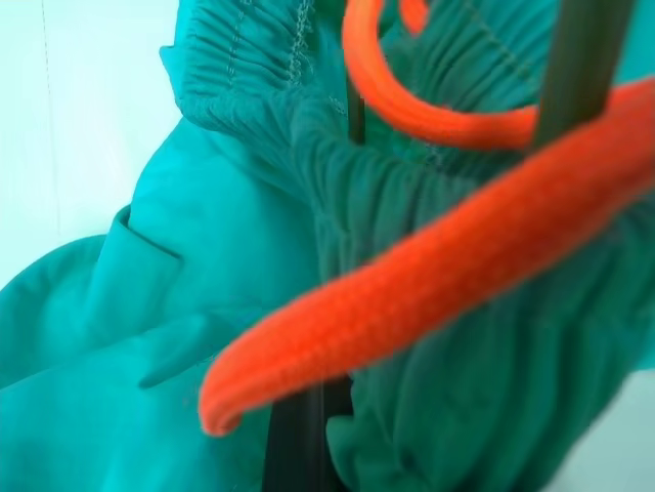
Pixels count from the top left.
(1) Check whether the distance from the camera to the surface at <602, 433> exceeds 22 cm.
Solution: No.
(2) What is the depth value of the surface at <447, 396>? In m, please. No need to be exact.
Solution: 0.06 m.
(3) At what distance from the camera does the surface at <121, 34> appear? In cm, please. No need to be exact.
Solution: 19 cm.
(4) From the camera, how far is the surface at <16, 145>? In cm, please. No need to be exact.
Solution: 21 cm.
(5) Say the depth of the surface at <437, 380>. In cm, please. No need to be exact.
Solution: 6 cm.
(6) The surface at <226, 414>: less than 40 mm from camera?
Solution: No.
